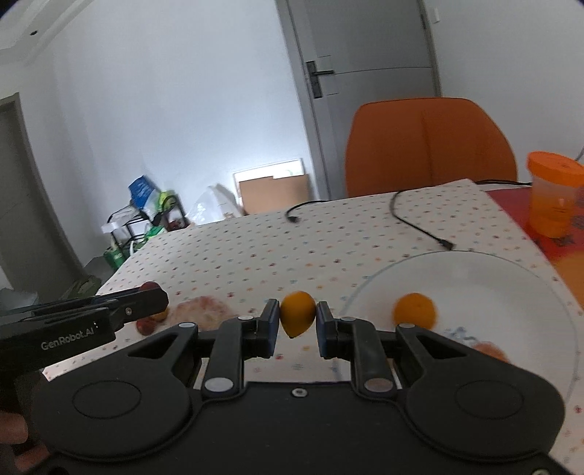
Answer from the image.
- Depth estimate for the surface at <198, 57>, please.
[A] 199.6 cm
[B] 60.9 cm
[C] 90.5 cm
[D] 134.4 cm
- D
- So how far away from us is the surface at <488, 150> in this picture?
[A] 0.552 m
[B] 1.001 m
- A
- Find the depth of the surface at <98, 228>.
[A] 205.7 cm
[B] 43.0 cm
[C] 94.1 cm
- A
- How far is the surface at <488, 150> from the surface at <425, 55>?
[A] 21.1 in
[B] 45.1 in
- B
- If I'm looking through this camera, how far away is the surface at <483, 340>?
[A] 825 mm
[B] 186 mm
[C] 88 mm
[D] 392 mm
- B
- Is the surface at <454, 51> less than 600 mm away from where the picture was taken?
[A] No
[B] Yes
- A
